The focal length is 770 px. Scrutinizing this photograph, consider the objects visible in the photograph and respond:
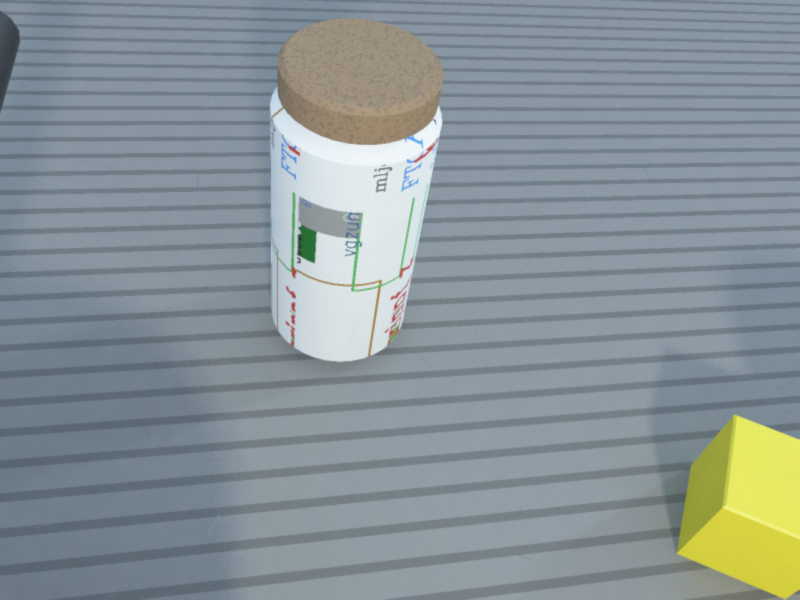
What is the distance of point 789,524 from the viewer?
270mm

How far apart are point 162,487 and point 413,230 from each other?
5.43 inches

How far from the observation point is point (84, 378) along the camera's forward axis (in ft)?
1.058

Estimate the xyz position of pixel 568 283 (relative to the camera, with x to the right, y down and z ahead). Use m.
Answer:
(0.086, -0.008, 0.393)

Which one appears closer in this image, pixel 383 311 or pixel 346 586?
pixel 346 586

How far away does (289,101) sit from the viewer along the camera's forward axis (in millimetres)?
251

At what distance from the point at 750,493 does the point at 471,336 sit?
13.6cm

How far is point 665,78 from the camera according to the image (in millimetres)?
531

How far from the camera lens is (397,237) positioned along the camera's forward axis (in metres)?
0.288

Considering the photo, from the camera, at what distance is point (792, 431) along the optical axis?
1.147 ft

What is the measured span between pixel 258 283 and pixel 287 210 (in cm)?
9.3

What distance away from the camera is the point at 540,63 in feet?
1.719

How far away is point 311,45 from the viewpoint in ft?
0.852

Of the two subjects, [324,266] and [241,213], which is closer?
[324,266]

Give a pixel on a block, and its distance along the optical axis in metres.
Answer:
(746, 507), 0.273 metres

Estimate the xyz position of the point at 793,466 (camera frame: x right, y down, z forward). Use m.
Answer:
(0.146, 0.062, 0.286)

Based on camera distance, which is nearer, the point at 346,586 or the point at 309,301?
the point at 346,586

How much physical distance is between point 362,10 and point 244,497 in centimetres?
37.1
